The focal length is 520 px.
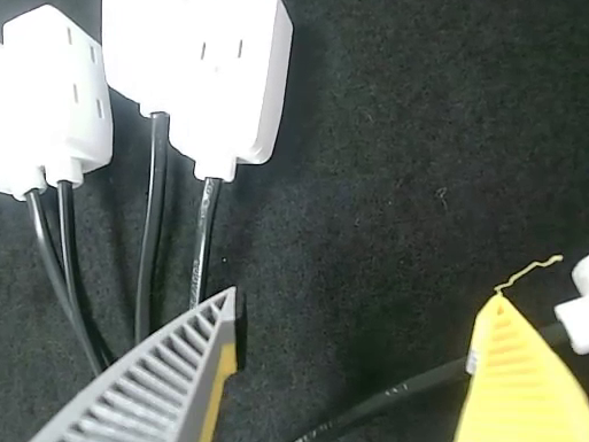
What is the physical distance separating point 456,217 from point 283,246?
5.0cm

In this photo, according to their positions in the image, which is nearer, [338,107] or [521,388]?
[521,388]

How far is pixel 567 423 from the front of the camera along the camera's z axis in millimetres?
83

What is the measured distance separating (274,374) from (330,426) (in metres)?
0.021

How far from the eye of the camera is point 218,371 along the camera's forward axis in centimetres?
10.7

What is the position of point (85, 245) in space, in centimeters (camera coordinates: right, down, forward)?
(-7.3, 0.8, 18.0)

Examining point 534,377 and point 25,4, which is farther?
point 25,4

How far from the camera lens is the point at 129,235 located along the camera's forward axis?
17.5 centimetres

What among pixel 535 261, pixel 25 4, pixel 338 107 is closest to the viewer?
pixel 535 261

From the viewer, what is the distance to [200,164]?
6.06 inches

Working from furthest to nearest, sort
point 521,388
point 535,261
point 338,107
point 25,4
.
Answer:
1. point 25,4
2. point 338,107
3. point 535,261
4. point 521,388

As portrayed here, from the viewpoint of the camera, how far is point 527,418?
8.5cm

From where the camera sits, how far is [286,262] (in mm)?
157

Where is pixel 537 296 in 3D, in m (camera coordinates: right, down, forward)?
(0.061, 0.019, 0.136)

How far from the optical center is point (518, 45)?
14.9cm

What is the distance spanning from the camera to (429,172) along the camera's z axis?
5.89 inches

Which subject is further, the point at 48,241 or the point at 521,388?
the point at 48,241

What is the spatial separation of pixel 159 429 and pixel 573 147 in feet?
0.399

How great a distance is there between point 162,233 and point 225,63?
59 millimetres

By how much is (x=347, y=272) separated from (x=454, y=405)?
44mm

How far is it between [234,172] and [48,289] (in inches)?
3.29

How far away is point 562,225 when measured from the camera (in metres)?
0.137

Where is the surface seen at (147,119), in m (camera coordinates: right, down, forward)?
(-0.052, -0.036, 0.182)
